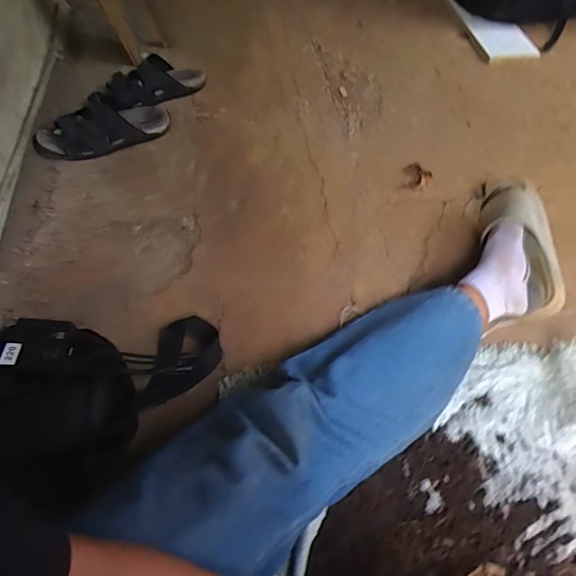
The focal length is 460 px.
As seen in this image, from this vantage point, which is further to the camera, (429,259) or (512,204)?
(429,259)

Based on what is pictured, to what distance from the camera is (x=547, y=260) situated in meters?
0.75

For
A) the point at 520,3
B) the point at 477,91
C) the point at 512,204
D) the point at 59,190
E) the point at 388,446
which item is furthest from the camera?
the point at 520,3

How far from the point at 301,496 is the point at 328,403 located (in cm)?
11.2

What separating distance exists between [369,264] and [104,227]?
51.6 cm

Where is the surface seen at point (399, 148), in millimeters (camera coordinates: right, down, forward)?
(252, -314, 1038)

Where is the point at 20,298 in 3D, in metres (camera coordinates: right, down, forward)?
(-0.452, 0.017, 0.776)

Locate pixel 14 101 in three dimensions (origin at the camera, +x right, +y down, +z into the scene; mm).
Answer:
(-564, -384, 947)

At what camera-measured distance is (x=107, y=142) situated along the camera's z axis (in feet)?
3.31

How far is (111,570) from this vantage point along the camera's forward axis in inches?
15.38

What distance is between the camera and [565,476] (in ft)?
2.03

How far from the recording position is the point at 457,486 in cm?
60.9

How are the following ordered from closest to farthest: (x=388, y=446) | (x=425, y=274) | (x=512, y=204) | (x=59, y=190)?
(x=388, y=446) < (x=512, y=204) < (x=425, y=274) < (x=59, y=190)

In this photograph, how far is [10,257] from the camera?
2.688 feet

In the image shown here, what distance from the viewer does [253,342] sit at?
74.5 cm

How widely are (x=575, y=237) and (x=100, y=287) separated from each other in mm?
892

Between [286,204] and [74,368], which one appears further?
[286,204]

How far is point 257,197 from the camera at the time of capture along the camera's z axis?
0.98 m

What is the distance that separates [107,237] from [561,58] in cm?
135.6

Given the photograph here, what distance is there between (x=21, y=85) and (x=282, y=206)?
616mm

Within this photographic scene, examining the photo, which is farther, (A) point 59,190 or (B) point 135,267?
(A) point 59,190

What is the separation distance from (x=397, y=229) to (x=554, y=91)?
0.74m

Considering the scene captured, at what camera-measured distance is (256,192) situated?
995 millimetres
